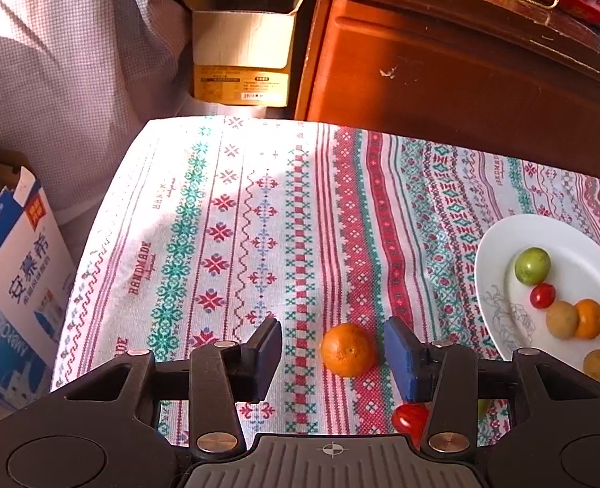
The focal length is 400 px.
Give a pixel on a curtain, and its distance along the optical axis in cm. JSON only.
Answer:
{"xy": [42, 25], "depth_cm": 31.1}

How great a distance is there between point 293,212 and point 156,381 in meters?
0.22

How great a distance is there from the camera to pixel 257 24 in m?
0.42

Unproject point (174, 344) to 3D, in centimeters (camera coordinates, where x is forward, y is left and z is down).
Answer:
(22.0, 7.4, 5.9)

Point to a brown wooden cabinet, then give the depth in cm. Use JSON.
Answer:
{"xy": [466, 78], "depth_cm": 32.6}

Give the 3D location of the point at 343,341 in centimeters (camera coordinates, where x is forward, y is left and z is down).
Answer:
(21.4, -2.4, 5.4)

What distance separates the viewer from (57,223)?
491mm

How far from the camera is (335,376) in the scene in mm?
224

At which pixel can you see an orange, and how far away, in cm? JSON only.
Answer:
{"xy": [348, 349], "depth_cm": 21.2}

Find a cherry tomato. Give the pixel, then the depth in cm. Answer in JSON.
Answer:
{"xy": [408, 418], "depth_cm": 19.8}

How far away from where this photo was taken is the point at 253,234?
283 millimetres

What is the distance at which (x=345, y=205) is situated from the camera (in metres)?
0.32

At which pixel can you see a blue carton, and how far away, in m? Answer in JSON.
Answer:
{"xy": [5, 285], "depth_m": 0.356}

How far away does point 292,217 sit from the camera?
11.75 inches

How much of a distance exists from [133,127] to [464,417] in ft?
1.62

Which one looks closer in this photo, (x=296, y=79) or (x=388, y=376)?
(x=388, y=376)

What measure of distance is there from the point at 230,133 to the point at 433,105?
196mm

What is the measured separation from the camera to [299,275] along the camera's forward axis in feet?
0.87

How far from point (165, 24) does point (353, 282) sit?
36.1 centimetres

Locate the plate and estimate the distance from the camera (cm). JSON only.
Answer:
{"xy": [498, 269], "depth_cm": 28.3}

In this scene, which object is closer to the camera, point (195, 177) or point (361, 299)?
point (361, 299)

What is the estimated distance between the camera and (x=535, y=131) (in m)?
0.36

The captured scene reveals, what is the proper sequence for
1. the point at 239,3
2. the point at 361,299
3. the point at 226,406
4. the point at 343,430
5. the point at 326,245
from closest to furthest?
1. the point at 226,406
2. the point at 343,430
3. the point at 361,299
4. the point at 326,245
5. the point at 239,3
